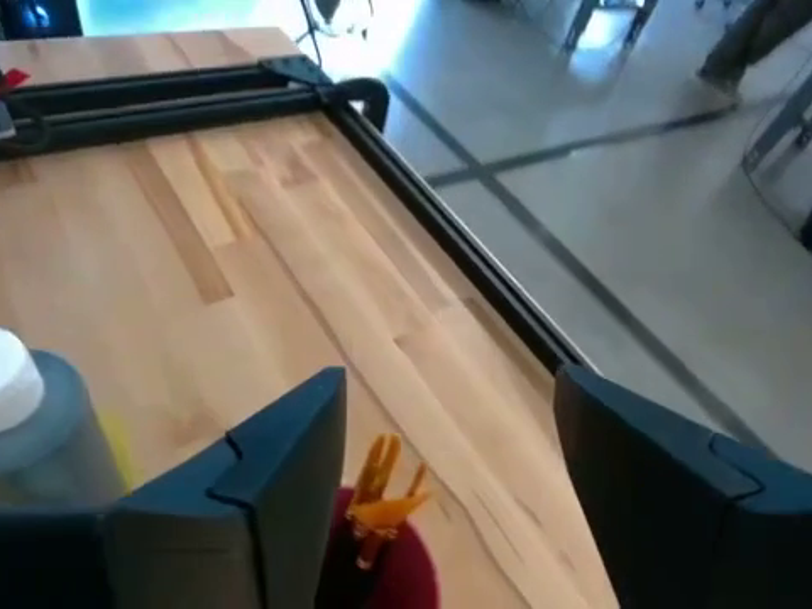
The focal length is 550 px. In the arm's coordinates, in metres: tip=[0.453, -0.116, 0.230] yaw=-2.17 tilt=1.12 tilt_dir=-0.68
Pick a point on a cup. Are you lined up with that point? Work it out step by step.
Cup: pixel (379, 567)
Going straight down, the gripper lands at: (378, 587)
Gap right in the image ≈ 0.000 m
Gap up in the image ≈ 0.006 m
Image right, in the arm's axes = (cos(yaw), sin(yaw)) = (cos(-2.17), sin(-2.17)) = (-0.564, -0.826)
Image up, in the arm's axes = (-sin(yaw), cos(yaw)) = (0.826, -0.564)
Move = gap right * image right + gap up * image up = 0.000 * (-0.564, -0.826) + 0.006 * (0.826, -0.564) = (0.005, -0.003) m
Target = tip + move = (0.453, -0.116) + (0.005, -0.003) = (0.458, -0.119) m
Length of the move = sqrt(0.005^2 + (-0.003)^2) = 0.006 m
Lined up (within 0.02 m)? 0.006 < 0.02, so yes
